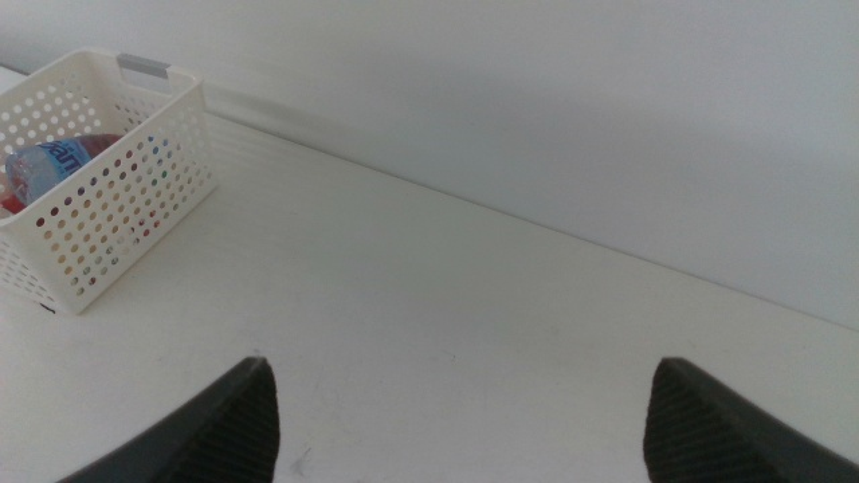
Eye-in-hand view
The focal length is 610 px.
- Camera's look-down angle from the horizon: 44°
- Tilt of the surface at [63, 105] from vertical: 1°
